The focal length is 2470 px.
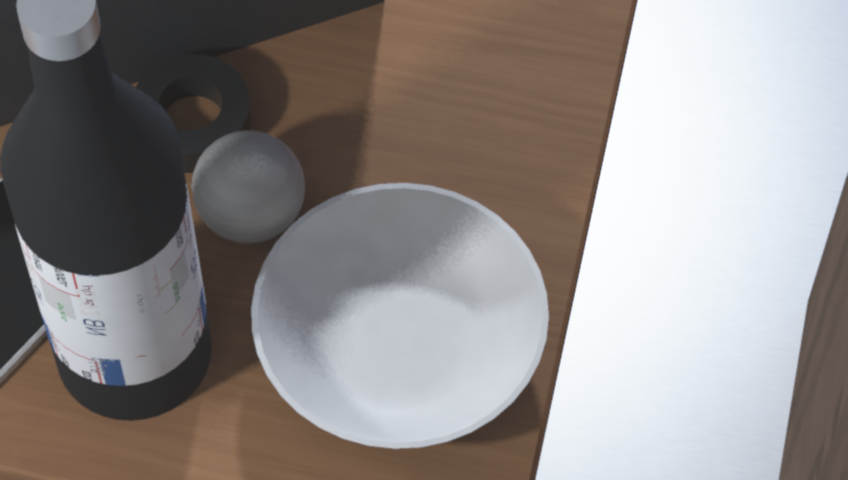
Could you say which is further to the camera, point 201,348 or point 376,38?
point 376,38

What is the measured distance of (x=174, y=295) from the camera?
3.619 ft

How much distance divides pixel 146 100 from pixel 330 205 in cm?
19.9

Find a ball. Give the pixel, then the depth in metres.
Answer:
[248,186], 1.190 metres

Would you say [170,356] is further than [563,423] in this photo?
No

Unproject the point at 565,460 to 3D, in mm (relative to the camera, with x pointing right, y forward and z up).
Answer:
(116, 2019, -180)

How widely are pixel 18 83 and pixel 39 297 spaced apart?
0.168 metres

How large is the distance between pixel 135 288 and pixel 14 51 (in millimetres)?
197

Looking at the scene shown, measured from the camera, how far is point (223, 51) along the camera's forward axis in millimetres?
1286

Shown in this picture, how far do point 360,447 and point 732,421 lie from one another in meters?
0.902

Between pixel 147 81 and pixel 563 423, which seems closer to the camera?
pixel 147 81

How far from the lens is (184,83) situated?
1264 millimetres

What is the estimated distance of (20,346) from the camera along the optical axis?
3.929 feet

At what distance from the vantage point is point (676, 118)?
217.5 cm

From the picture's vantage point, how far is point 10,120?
1.265 m

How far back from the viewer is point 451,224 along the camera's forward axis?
1221 millimetres

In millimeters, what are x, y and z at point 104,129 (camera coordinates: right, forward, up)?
(-129, 996, 45)

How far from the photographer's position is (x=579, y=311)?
2.084 meters
